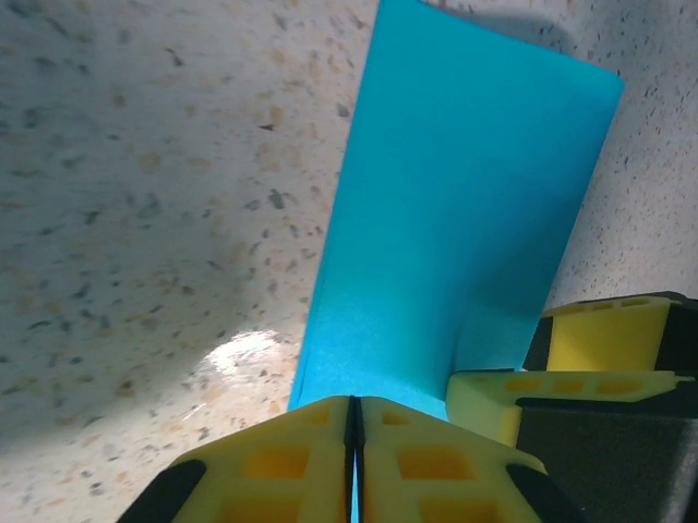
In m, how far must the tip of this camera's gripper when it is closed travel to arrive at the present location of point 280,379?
0.030

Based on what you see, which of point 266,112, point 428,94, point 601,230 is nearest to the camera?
point 266,112

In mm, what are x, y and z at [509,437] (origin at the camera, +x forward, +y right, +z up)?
(107, 41, -45)

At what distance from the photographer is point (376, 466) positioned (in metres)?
0.062

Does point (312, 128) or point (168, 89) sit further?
point (312, 128)

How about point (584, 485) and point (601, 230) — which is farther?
point (601, 230)

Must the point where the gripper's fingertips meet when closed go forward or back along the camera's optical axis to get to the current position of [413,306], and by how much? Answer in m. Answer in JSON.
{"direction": "forward", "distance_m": 0.037}

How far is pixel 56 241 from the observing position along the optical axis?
7.4 centimetres

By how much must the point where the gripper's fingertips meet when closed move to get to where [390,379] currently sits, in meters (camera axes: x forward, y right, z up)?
(0.041, 0.012, -0.003)

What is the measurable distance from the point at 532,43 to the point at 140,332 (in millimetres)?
141

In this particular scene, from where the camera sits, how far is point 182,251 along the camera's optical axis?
0.088m

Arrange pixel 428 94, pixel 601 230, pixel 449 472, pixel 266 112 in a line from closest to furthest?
pixel 449 472
pixel 266 112
pixel 428 94
pixel 601 230

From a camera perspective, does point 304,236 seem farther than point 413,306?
No

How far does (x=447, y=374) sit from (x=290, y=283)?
68mm

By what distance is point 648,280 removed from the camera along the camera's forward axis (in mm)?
291

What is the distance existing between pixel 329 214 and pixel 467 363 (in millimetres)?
75

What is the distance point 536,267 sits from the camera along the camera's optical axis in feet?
0.476

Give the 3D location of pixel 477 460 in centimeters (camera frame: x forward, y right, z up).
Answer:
(6.4, 1.9, -3.0)

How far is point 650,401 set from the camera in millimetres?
93

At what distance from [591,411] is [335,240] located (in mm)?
73

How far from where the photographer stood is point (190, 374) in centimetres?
9.8

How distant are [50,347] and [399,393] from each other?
0.097m

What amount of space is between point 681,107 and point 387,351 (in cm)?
22.3

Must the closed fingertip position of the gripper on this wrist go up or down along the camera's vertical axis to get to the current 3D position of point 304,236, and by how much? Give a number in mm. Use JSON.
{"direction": "up", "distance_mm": 40}

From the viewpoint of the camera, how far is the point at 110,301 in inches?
3.24

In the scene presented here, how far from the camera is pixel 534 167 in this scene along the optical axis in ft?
0.449

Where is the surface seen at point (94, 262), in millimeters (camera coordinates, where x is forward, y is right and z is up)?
(78, -47, 0)
